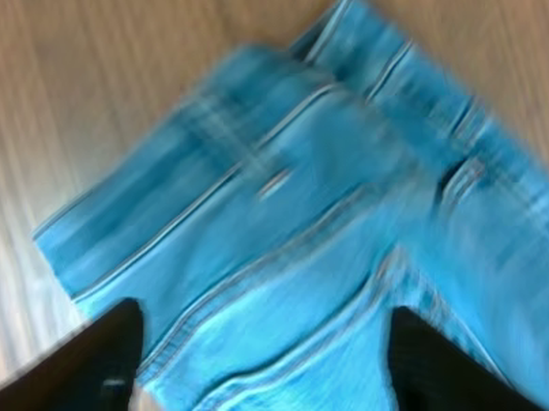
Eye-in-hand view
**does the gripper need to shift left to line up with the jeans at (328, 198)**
Nope.

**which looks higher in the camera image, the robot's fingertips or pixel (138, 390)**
The robot's fingertips.

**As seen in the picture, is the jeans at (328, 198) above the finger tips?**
Yep.

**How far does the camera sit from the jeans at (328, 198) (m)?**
0.234 meters.

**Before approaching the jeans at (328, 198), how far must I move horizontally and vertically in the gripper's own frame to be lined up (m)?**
Right 0.032 meters, down 0.045 meters.

